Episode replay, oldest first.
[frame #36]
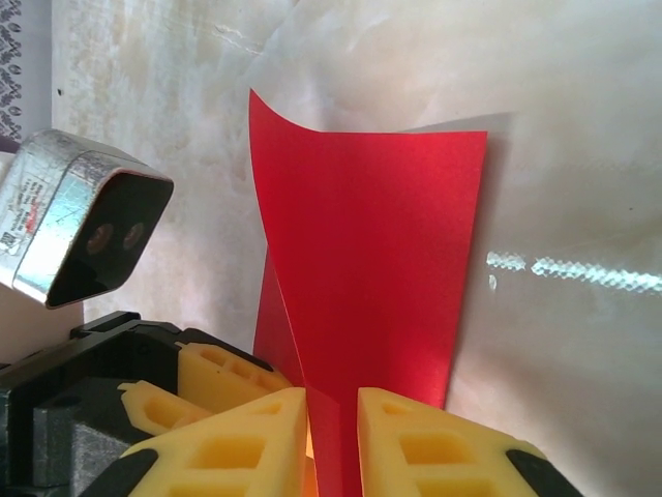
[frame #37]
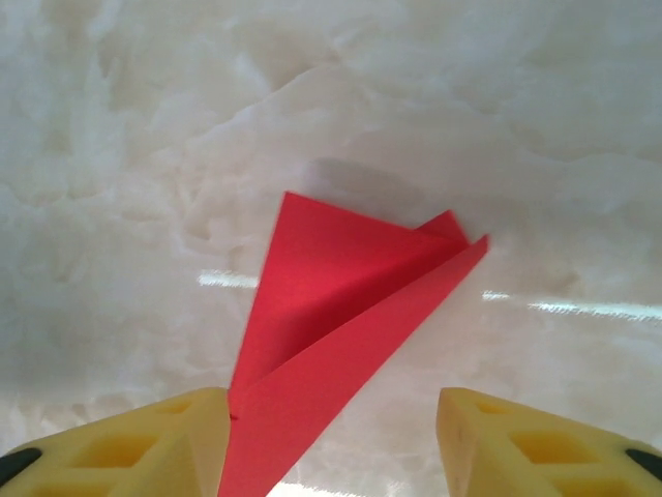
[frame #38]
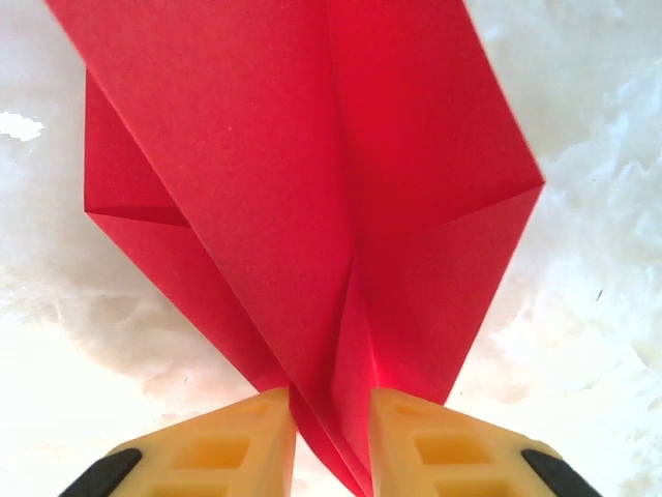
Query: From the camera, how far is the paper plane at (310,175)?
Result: 8.5 cm
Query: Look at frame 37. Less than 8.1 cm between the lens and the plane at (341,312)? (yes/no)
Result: No
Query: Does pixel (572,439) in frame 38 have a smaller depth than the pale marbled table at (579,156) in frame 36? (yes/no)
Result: No
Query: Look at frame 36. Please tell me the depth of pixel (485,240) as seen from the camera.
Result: 10.1 cm
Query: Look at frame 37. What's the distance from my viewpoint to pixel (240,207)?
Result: 18.4 cm
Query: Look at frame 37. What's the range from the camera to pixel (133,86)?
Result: 19.8 cm
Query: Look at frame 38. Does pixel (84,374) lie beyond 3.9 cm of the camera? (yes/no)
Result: Yes
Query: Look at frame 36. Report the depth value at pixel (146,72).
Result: 28.1 cm
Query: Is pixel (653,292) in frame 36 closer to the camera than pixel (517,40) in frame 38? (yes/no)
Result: Yes
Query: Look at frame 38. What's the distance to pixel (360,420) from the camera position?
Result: 10.2 cm
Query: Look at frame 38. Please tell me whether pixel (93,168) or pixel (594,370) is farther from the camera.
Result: Pixel (594,370)
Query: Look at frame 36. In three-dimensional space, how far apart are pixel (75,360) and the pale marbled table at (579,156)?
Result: 14.5 cm
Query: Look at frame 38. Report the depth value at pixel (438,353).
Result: 9.8 cm
